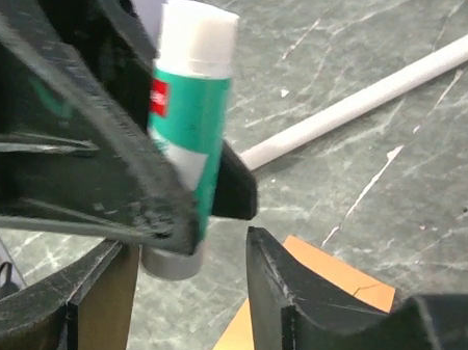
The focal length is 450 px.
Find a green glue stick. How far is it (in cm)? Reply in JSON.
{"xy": [198, 26], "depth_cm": 10.3}
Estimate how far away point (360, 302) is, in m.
0.086
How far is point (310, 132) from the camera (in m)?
0.528
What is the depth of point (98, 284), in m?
0.098
